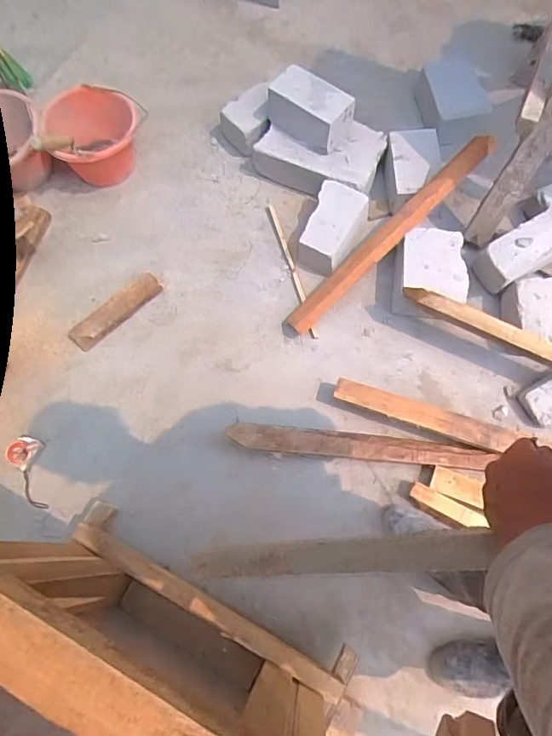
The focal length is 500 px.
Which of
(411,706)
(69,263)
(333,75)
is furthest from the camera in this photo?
(333,75)

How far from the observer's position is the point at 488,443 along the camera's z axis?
1.080 metres

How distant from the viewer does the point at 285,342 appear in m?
1.250

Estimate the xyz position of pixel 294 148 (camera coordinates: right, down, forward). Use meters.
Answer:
(0.049, -0.584, 1.320)

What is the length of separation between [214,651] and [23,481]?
23.38 inches

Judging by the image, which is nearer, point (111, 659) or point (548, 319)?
point (111, 659)

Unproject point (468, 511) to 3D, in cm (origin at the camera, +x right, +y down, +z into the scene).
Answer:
(41.1, 30.6, 105.6)

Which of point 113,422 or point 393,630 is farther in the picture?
point 113,422

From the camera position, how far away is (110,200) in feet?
4.736

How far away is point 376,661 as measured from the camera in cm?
100.7

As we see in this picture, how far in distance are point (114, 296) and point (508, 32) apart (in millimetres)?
1485

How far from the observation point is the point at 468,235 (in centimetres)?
128.9

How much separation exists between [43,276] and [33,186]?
0.290 metres

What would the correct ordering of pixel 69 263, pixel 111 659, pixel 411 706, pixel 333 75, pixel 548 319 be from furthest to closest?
1. pixel 333 75
2. pixel 69 263
3. pixel 548 319
4. pixel 411 706
5. pixel 111 659

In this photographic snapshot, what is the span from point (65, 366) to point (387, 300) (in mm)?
836

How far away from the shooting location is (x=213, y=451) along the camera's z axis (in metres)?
1.159

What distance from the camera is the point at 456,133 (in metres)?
1.408

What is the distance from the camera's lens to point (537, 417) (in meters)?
1.149

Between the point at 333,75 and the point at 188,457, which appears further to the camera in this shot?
the point at 333,75

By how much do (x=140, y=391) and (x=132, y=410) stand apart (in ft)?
0.161

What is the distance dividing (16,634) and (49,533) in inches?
33.09

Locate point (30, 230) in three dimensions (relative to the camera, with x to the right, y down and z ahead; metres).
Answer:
(-0.674, -0.377, 1.361)

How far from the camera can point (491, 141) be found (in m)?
1.233
